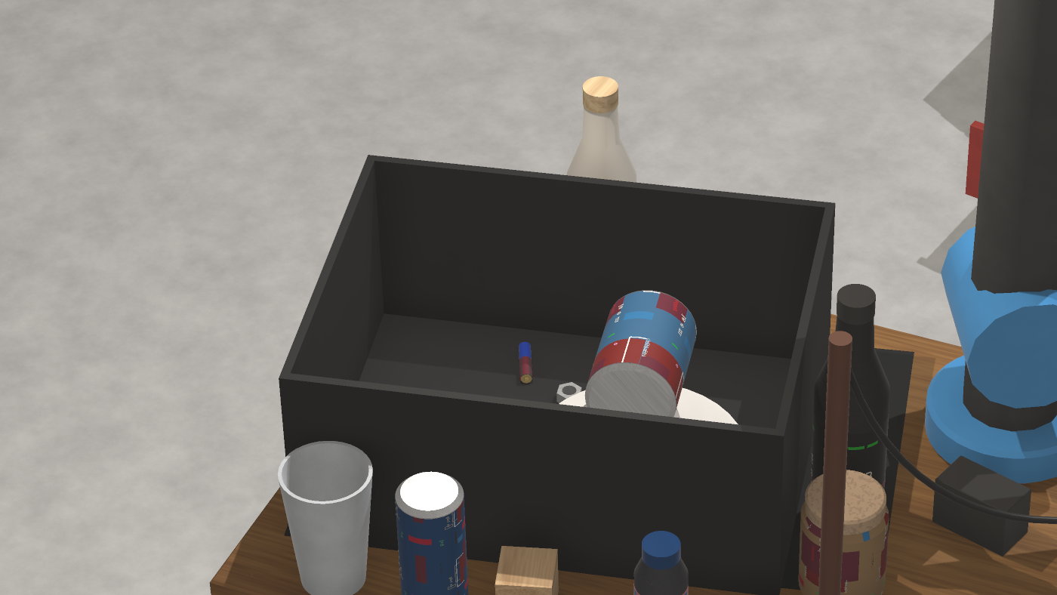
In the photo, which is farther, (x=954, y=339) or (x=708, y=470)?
(x=954, y=339)

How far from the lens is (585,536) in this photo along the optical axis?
2.77 metres

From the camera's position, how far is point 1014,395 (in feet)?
9.25

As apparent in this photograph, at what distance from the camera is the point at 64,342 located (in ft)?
13.90

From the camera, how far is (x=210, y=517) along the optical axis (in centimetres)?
398.3

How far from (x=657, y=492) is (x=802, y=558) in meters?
0.13

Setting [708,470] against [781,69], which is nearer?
[708,470]

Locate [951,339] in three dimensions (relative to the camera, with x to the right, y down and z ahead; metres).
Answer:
(0.511, 0.051, 4.203)

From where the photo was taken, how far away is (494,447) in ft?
8.96

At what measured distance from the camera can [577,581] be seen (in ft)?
9.16

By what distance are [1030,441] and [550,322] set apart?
1.441 feet

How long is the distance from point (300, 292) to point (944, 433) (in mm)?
1563

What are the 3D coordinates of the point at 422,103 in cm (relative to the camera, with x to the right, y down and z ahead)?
(-14.1, -25.8, 461.1)

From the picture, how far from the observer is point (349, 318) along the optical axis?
292.6cm

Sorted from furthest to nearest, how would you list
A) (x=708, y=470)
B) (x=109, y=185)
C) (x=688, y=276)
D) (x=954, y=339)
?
(x=109, y=185) → (x=954, y=339) → (x=688, y=276) → (x=708, y=470)

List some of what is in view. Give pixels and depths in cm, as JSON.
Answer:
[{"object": "can", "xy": [642, 355], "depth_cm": 276.5}, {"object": "cup", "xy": [328, 514], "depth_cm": 271.0}]

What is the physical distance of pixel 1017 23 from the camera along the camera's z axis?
2.63 meters

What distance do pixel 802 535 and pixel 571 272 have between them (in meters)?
0.38
